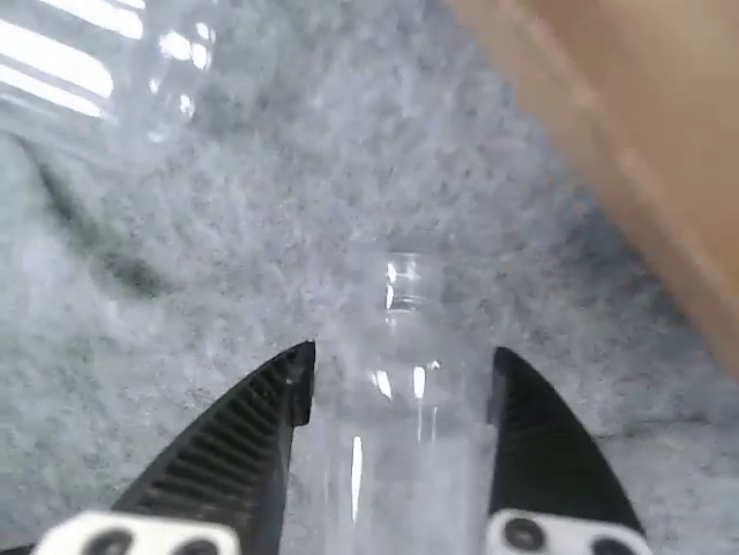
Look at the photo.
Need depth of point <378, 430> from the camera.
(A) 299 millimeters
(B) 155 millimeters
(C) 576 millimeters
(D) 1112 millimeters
(B)
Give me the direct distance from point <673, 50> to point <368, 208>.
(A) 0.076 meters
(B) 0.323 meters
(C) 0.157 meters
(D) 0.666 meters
(A)
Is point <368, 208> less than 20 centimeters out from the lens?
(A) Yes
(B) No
(A)
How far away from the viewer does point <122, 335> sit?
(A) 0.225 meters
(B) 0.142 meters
(B)
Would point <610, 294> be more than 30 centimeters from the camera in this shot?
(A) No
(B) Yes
(A)
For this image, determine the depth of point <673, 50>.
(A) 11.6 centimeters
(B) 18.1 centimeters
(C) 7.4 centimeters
(A)
